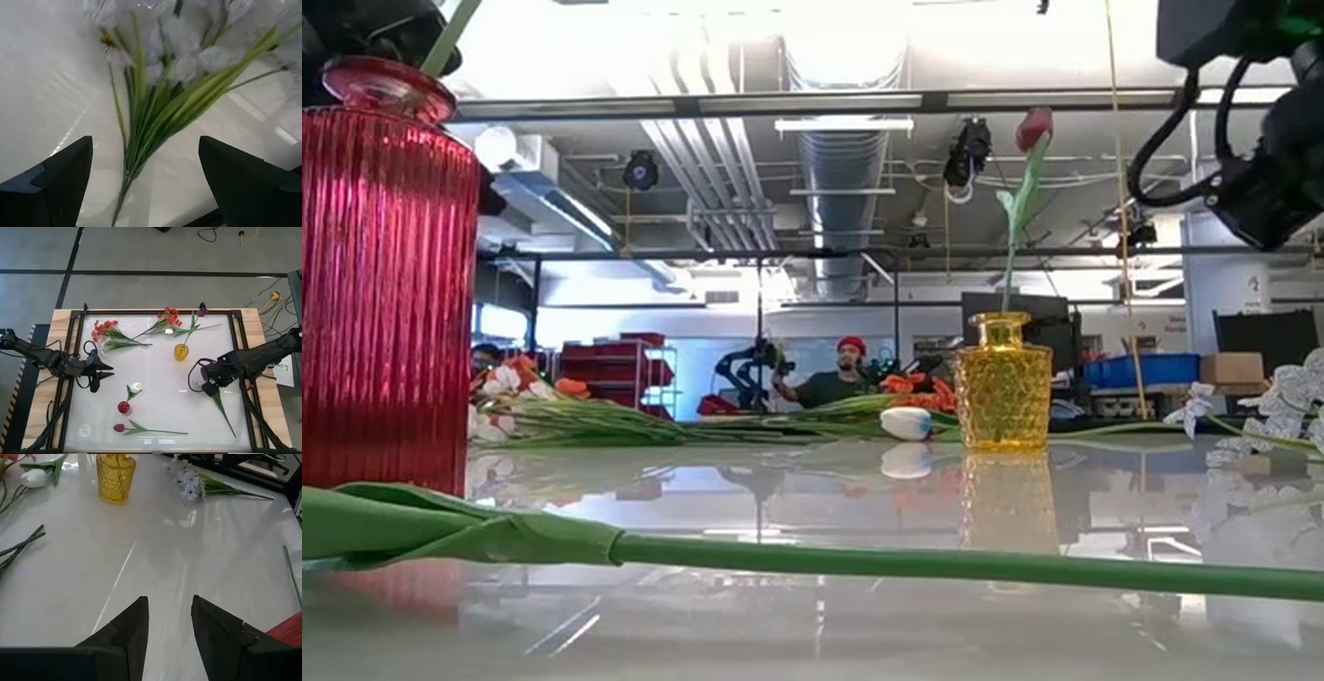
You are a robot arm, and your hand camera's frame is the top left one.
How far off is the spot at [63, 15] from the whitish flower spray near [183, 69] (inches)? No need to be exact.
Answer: About 4 inches
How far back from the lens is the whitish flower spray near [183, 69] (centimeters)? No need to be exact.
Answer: About 14 centimeters
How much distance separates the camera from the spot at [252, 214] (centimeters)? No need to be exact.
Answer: About 7 centimeters
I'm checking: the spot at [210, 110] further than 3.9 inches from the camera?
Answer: Yes
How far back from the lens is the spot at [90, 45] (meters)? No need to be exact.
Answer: About 0.15 meters
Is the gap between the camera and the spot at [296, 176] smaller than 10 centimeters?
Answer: Yes
